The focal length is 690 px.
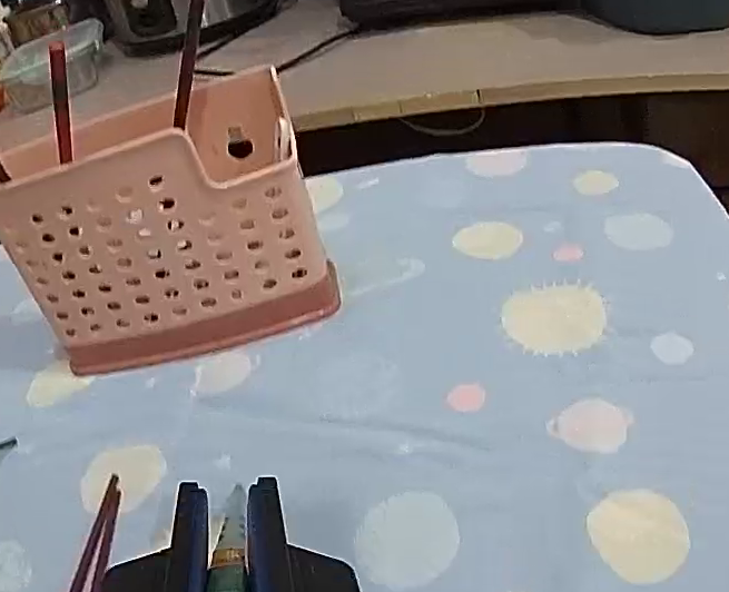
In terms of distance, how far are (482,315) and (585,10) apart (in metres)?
0.531

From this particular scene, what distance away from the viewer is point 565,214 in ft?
1.532

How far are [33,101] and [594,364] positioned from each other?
780 millimetres

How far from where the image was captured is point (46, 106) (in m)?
0.824

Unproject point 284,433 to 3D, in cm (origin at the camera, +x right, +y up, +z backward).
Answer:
(-4.1, -7.1, -35.1)

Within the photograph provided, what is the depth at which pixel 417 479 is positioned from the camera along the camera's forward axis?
313mm

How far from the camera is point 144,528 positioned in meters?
0.316

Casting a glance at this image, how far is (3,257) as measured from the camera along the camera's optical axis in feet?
1.948

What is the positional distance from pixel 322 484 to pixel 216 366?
11.8 centimetres

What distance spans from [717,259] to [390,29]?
20.00 inches

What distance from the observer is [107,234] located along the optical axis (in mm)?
367

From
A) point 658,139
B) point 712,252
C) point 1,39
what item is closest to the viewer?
point 712,252

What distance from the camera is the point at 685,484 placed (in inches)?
11.06

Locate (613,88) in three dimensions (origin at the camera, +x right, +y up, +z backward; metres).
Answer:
(0.232, 0.187, -0.580)

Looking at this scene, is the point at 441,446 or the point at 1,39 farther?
the point at 1,39

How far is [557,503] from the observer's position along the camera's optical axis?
28.8 centimetres

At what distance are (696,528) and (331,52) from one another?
629 millimetres

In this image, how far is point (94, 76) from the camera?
0.837m

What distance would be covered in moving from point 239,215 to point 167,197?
0.041 m

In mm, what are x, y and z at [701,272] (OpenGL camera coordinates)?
(211, 17, -392)

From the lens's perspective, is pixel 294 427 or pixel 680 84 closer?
pixel 294 427

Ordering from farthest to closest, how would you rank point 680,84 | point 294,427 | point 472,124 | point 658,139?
1. point 658,139
2. point 472,124
3. point 680,84
4. point 294,427

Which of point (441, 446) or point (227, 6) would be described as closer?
point (441, 446)
